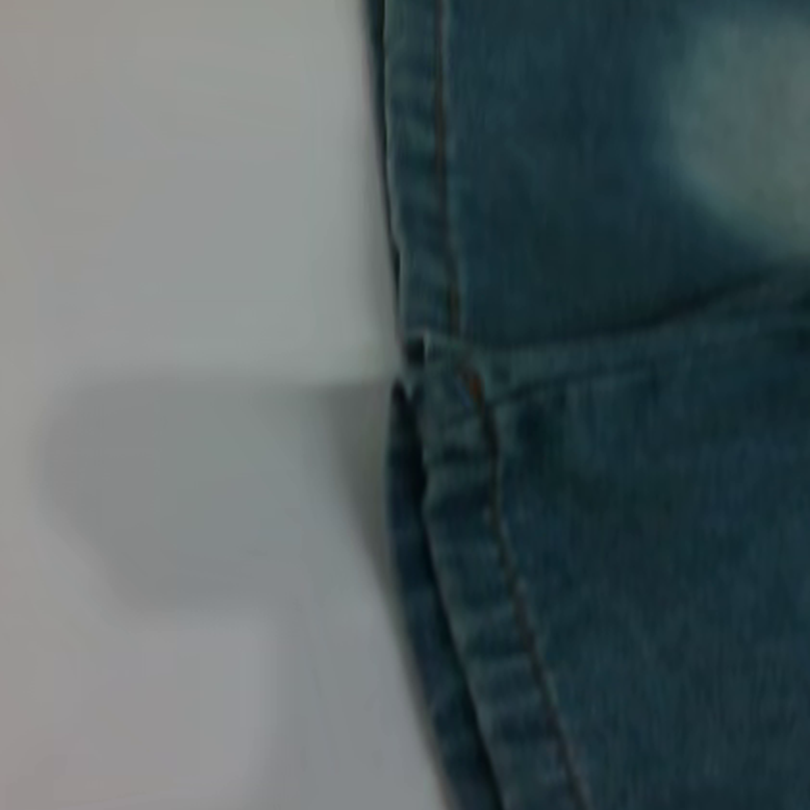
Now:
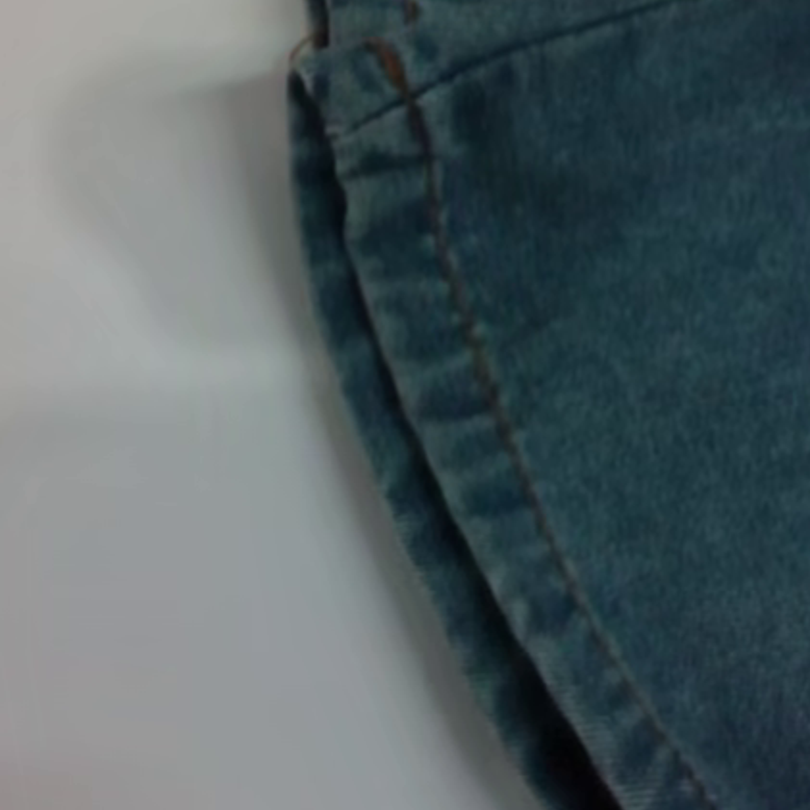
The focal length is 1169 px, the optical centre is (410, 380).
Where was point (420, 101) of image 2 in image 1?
[492, 412]
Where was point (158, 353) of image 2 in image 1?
[269, 593]
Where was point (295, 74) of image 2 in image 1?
[399, 383]
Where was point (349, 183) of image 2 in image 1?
[431, 469]
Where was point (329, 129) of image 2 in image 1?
[421, 427]
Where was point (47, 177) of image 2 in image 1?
[193, 449]
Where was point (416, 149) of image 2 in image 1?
[486, 447]
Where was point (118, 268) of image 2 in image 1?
[242, 523]
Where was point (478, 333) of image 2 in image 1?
[520, 589]
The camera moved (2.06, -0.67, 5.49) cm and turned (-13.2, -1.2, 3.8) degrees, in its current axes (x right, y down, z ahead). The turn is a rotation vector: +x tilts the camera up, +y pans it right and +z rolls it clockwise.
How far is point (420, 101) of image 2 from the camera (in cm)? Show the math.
In image 1: (492, 412)
Lens distortion: small
With the camera's turn undone = (492, 412) rotated by (13.2, 1.2, -3.8) degrees = (512, 133)
Shift in x = 512 - 420 = 92 px
Pixels from centre = 512 - 410 = 102 px
Depth = (focal length * move right - pixels from centre * move ahead) / shift = (1169 * 2.06 - 102 * 5.49) / 92 = (2408.14 - 559.98) / 92 = 1848.16 / 92 = 20.1 cm
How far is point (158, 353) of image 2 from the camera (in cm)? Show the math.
In image 1: (269, 593)
Lens distortion: small
With the camera's turn undone = (269, 593) rotated by (13.2, 1.2, -3.8) degrees = (301, 329)
Shift in x = 301 - 158 = 143 px
Pixels from centre = 301 - 410 = -109 px
Depth = (focal length * move right - pixels from centre * move ahead) / shift = (1169 * 2.06 - (-109) * 5.49) / 143 = (2408.14 - (-598.41)) / 143 = 3006.55 / 143 = 21.0 cm
